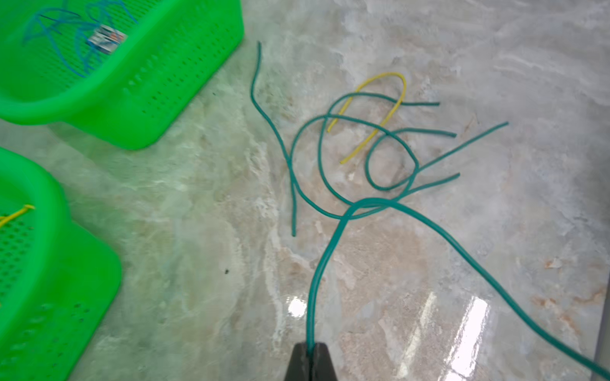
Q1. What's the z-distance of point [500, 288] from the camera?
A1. 18.4 cm

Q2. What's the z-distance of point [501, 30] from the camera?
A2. 28.2 cm

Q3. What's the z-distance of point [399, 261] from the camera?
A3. 20.1 cm

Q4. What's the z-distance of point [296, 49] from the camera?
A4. 31.1 cm

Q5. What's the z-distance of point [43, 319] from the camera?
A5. 15.4 cm

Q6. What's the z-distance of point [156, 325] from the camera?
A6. 20.7 cm

